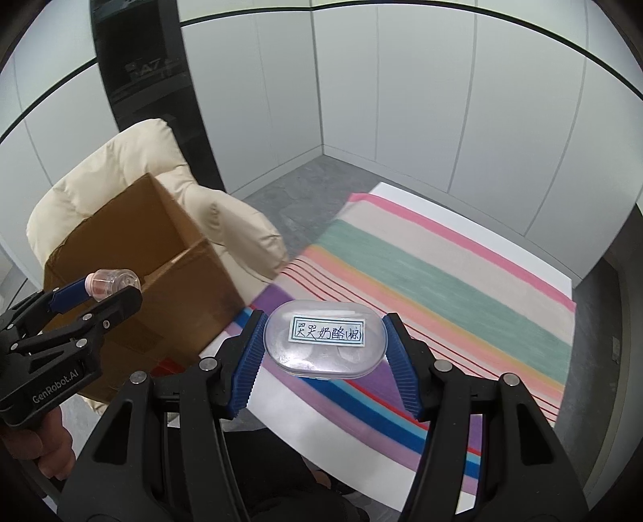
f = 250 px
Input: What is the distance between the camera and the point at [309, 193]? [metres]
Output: about 1.336 m
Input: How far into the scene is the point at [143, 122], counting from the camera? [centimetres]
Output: about 46.1 cm
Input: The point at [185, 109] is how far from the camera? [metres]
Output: about 0.826 m
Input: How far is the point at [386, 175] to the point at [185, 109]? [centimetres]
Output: about 112.4 cm
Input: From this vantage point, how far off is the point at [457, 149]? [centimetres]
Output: about 94.8 cm
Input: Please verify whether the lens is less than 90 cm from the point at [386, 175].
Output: nope
